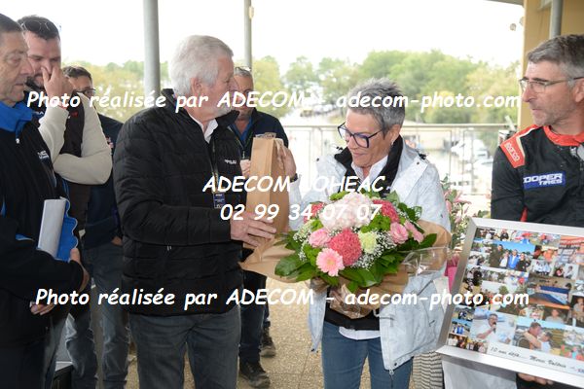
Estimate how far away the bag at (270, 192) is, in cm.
232.0
